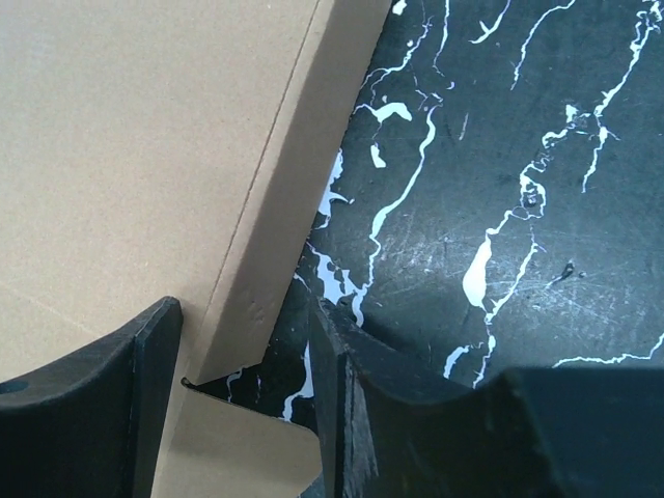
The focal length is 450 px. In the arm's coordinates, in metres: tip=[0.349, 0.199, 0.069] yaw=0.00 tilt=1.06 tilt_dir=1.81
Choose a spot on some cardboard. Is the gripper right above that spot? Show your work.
Cardboard: pixel (79, 173)
Where the gripper would land: (248, 307)
Error right in the picture: about -0.065 m
Error up in the picture: about 0.051 m
Picture right, in the arm's axes = (cos(yaw), sin(yaw)) = (cos(0.00), sin(0.00)) = (1.000, 0.000)
Picture up, in the arm's axes = (-sin(yaw), cos(yaw)) = (0.000, 1.000)
Move = error right * picture right + error up * picture up = -0.065 * (1.000, 0.000) + 0.051 * (0.000, 1.000) = (-0.065, 0.051) m
Goal = tip + move = (0.349, 0.199) + (-0.065, 0.051) = (0.284, 0.250) m
Length of the move = sqrt((-0.065)^2 + 0.051^2) = 0.083 m
Lined up (within 0.02 m)? 0.083 >= 0.02, so no
